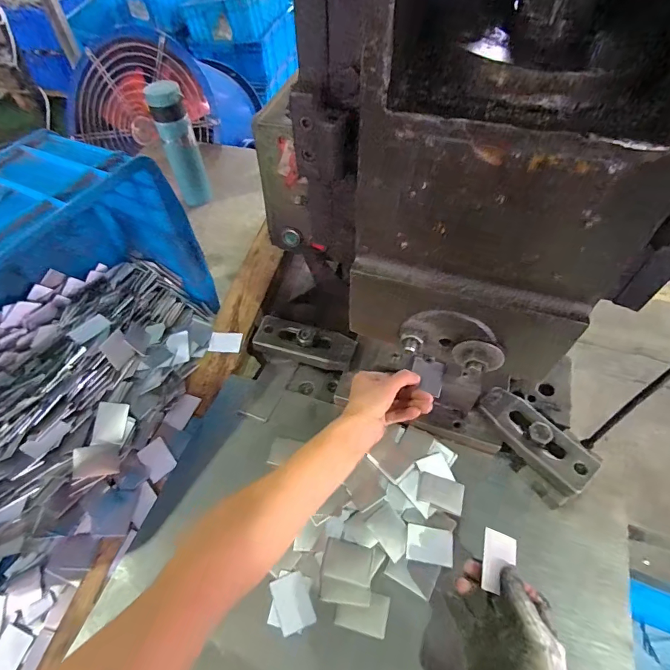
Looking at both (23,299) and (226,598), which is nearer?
(226,598)

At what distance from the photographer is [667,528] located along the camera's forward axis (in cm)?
121.2

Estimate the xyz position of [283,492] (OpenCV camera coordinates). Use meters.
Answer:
(-0.044, 0.132, 0.339)

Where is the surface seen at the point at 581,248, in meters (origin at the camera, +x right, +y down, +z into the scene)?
(0.144, -0.051, 0.245)

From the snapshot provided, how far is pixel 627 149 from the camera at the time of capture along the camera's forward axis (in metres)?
0.196

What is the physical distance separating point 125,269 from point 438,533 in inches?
21.80

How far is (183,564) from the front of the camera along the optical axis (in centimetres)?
28.3

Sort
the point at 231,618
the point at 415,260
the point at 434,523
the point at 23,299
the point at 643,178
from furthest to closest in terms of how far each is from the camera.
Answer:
1. the point at 23,299
2. the point at 434,523
3. the point at 231,618
4. the point at 415,260
5. the point at 643,178

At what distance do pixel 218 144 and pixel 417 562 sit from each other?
1.032 m

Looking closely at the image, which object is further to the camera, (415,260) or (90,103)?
(90,103)

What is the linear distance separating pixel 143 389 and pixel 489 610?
0.451 meters

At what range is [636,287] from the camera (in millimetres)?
349

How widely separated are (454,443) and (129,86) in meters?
1.182

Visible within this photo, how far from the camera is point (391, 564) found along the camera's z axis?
16.54 inches

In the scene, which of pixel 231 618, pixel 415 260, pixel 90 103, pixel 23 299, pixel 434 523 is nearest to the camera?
pixel 415 260

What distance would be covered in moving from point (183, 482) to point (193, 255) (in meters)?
0.294

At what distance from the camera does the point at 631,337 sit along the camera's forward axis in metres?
1.620

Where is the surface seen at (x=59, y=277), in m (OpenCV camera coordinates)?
(-0.385, -0.080, 0.556)

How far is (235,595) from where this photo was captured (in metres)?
0.297

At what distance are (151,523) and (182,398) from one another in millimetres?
154

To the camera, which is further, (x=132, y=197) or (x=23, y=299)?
(x=23, y=299)

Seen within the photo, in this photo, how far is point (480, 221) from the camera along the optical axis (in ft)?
0.821

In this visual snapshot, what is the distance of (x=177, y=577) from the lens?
278mm
